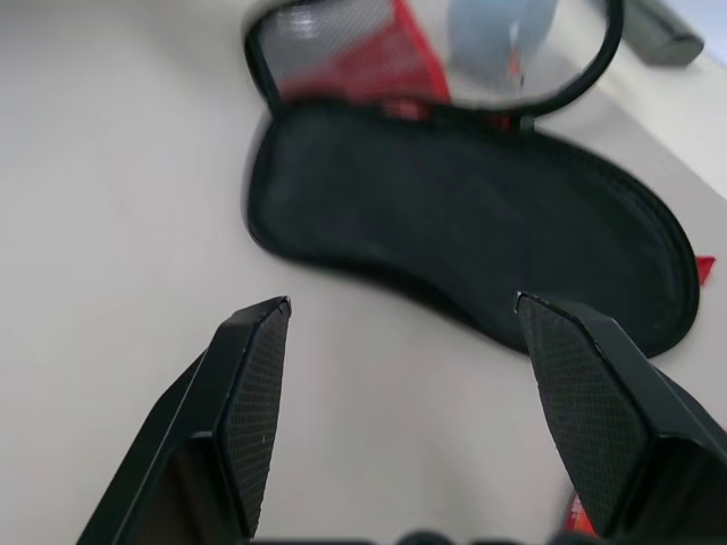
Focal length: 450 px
What depth would a depth sensor at the camera report for the spot at pixel x=517, y=140? Tell me briefly.
Estimated at 0.260 meters.
Find the depth of the spot at pixel x=240, y=199. Answer in a sentence.
The spot at pixel x=240, y=199 sits about 0.234 meters away.
Under 0.1 meters from the camera, the spot at pixel x=560, y=401?
yes
Can you see whether the spot at pixel x=691, y=258 or the spot at pixel x=161, y=427 is farther from the camera? Tell me briefly.
Farther: the spot at pixel x=691, y=258
Estimate the distance from the camera to the spot at pixel x=534, y=244. Answer in a sentence.
It's 0.226 meters away.
What's the distance from my viewpoint to the spot at pixel x=225, y=370? Answer in a sentence.
The depth is 0.069 meters.
